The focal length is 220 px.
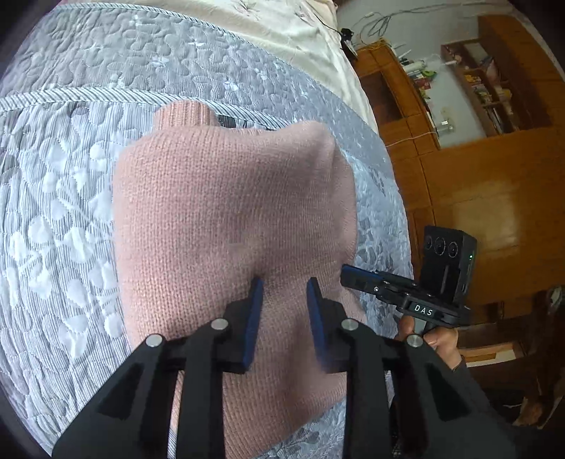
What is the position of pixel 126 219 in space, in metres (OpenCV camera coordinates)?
(-0.079, -0.006, 0.088)

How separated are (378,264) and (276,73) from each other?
13.92 inches

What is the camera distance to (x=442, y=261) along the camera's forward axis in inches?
7.96

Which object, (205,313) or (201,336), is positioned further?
(205,313)

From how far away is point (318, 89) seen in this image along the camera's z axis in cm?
33.6

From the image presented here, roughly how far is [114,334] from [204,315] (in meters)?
0.071

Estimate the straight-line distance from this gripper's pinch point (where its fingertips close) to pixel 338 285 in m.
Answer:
0.091

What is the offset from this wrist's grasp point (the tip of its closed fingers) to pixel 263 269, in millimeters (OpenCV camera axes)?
(-12, -13, -3)

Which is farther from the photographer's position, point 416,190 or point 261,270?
point 416,190

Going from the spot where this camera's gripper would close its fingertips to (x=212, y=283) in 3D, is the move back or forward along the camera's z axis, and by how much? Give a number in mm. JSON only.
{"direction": "back", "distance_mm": 33}

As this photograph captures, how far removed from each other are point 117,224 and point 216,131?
0.075m

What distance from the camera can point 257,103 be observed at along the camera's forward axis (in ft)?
0.719

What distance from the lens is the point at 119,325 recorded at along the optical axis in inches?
3.77

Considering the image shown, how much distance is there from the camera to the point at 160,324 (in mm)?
82

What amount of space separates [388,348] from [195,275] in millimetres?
88

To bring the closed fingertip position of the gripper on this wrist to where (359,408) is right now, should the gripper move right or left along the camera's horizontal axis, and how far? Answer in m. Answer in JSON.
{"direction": "right", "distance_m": 0.020}

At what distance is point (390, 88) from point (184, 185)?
6.309 ft

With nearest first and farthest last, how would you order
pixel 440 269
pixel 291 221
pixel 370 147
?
pixel 291 221 < pixel 440 269 < pixel 370 147

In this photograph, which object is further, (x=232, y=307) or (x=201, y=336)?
(x=232, y=307)

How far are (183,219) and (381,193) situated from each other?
43.8 centimetres

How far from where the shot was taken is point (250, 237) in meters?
0.122

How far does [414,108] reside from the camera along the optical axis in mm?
1231

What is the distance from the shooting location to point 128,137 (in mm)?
128

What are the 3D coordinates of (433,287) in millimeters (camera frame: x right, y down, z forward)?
(180, 67, 209)

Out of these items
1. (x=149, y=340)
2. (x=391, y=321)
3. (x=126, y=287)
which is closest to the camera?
(x=149, y=340)

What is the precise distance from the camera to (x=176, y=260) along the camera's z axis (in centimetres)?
9.1

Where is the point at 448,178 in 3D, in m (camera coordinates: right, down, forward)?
(1.120, -0.366, 1.133)
